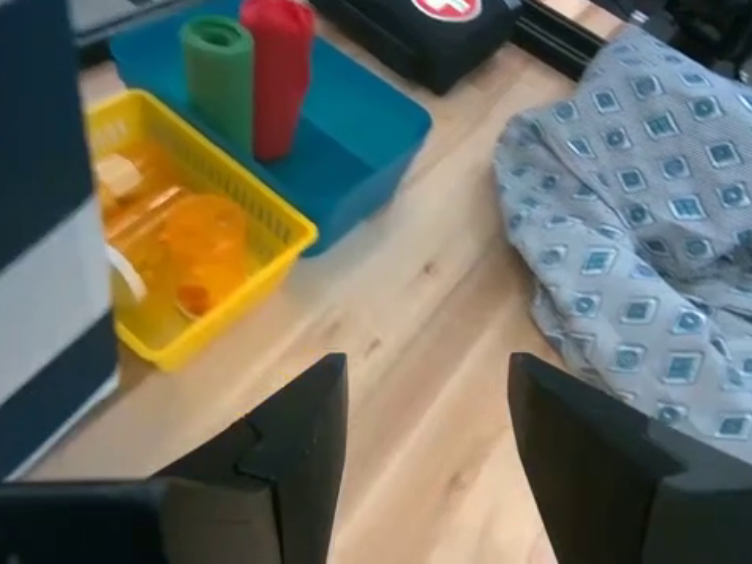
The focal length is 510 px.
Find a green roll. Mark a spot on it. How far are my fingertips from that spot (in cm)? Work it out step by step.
Where the fingertips would meet: at (436, 374), depth: about 11.0 cm
Green roll: at (217, 62), depth: about 28.1 cm
Forward = object depth - fingertip depth = 28.1 - 11.0 = 17.1 cm
Right of the fingertips: about -10.5 cm
Down from the fingertips: about -14.2 cm
Total distance = sqrt(forward^2 + right^2 + down^2) = sqrt(17.1^2 + (-10.5)^2 + (-14.2)^2) = 24.6 cm
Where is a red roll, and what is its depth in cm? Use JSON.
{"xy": [280, 67], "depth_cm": 31.8}
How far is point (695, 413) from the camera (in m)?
0.288
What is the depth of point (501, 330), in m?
0.351
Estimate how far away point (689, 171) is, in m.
0.341
